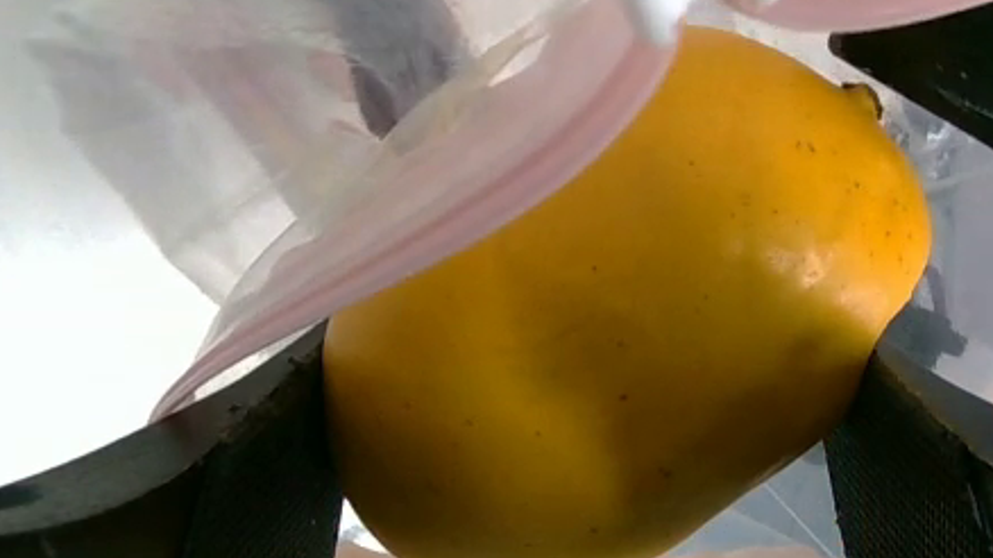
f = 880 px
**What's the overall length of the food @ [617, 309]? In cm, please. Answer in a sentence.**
Lengthwise, the food @ [617, 309] comes in at around 8.3 centimeters.

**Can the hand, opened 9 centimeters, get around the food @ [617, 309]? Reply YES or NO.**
YES

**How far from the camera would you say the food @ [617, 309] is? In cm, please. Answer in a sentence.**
The food @ [617, 309] lies at roughly 10.0 centimeters from the camera.

